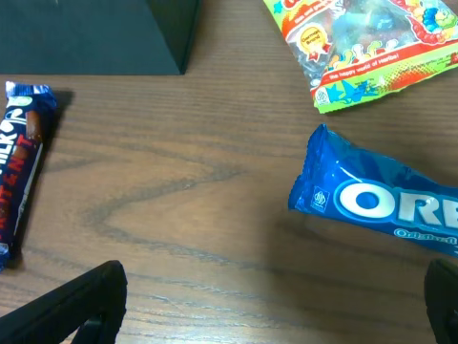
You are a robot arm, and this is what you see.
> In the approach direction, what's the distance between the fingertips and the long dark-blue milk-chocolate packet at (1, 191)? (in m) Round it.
About 0.11 m along the axis.
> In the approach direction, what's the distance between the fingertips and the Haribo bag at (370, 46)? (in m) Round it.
About 0.18 m along the axis.
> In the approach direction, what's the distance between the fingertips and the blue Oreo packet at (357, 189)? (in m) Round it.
About 0.08 m along the axis.
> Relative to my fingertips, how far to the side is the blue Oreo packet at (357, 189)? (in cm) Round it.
Probably 5 cm to the right.
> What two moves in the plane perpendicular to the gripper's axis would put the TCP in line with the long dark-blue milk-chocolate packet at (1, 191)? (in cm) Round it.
Move 18 cm to the left and 3 cm down.
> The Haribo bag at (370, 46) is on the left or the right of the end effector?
Looks like right.
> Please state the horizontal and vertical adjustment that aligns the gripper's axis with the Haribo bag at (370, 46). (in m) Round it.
To line the gripper up with the Haribo bag at (370, 46) in its own frame, it should move 0.07 m to the right and 0.06 m up.
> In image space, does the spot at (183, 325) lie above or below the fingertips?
The spot at (183, 325) appears below the fingertips in the frame.
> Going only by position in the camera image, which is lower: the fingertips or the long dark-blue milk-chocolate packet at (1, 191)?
The fingertips are lower in the camera image.
